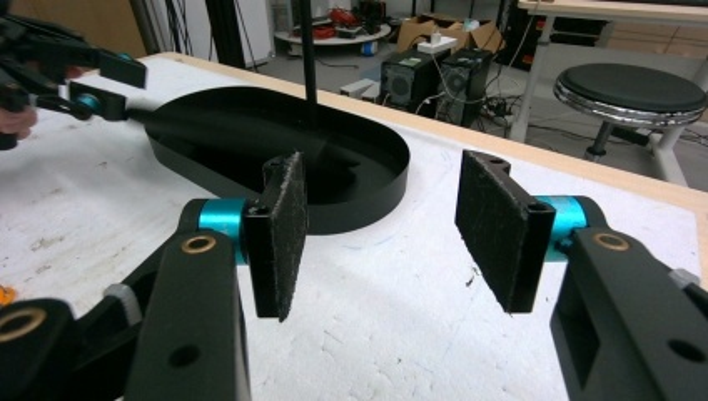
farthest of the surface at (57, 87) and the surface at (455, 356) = surface at (57, 87)
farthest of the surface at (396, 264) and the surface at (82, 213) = surface at (82, 213)
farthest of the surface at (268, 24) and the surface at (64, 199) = surface at (268, 24)
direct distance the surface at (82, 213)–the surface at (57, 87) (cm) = 10
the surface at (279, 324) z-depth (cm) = 22
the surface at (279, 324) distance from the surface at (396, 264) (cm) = 9
